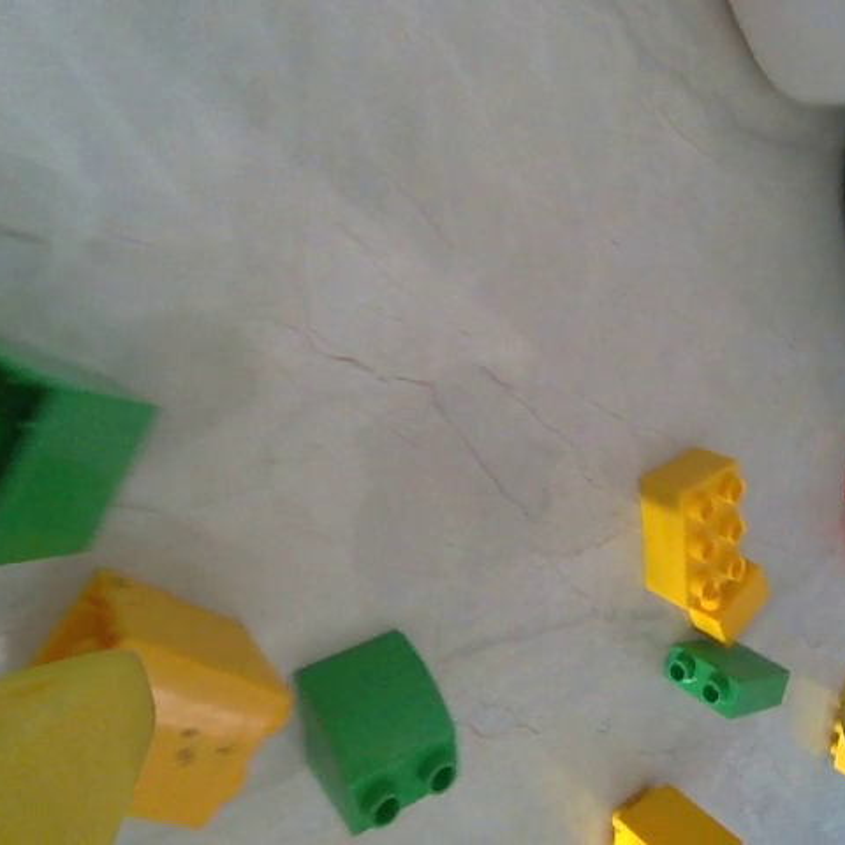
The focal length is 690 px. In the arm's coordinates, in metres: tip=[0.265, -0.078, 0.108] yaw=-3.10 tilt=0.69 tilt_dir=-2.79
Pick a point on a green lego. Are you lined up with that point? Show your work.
Green lego: pixel (381, 740)
Spot straight below the gripper: (255, 498)
Error right in the picture ≈ 0.016 m
Error up in the picture ≈ -0.061 m
Picture right, in the arm's axes = (cos(yaw), sin(yaw)) = (cos(-3.10), sin(-3.10)) = (-0.999, -0.042)
Picture up, in the arm's axes = (-sin(yaw), cos(yaw)) = (0.042, -0.999)
Move = error right · picture right + error up · picture up = 0.016 · (-0.999, -0.042) + (-0.061) · (0.042, -0.999) = (-0.019, 0.060) m
Target = tip + move = (0.265, -0.078) + (-0.019, 0.060) = (0.246, -0.018) m
Length of the move = √((-0.019)² + 0.060²) = 0.063 m
Lined up (within 0.02 m)? 0.063 ≥ 0.02, so no
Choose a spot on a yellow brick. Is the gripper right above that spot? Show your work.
Yellow brick: pixel (662, 817)
Spot straight below the gripper: (255, 498)
Error right in the picture ≈ 0.144 m
Error up in the picture ≈ -0.168 m
Picture right, in the arm's axes = (cos(yaw), sin(yaw)) = (cos(-3.10), sin(-3.10)) = (-0.999, -0.042)
Picture up, in the arm's axes = (-sin(yaw), cos(yaw)) = (0.042, -0.999)
Move = error right · picture right + error up · picture up = 0.144 · (-0.999, -0.042) + (-0.168) · (0.042, -0.999) = (-0.151, 0.162) m
Target = tip + move = (0.265, -0.078) + (-0.151, 0.162) = (0.114, 0.084) m
Length of the move = √((-0.151)² + 0.162²) = 0.221 m
Lined up (within 0.02 m)? 0.221 ≥ 0.02, so no
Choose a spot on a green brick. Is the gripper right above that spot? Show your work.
Green brick: pixel (733, 678)
Spot straight below the gripper: (255, 498)
Error right in the picture ≈ 0.161 m
Error up in the picture ≈ -0.103 m
Picture right, in the arm's axes = (cos(yaw), sin(yaw)) = (cos(-3.10), sin(-3.10)) = (-0.999, -0.042)
Picture up, in the arm's axes = (-sin(yaw), cos(yaw)) = (0.042, -0.999)
Move = error right · picture right + error up · picture up = 0.161 · (-0.999, -0.042) + (-0.103) · (0.042, -0.999) = (-0.165, 0.096) m
Target = tip + move = (0.265, -0.078) + (-0.165, 0.096) = (0.100, 0.018) m
Length of the move = √((-0.165)² + 0.096²) = 0.191 m
Lined up (within 0.02 m)? 0.191 ≥ 0.02, so no
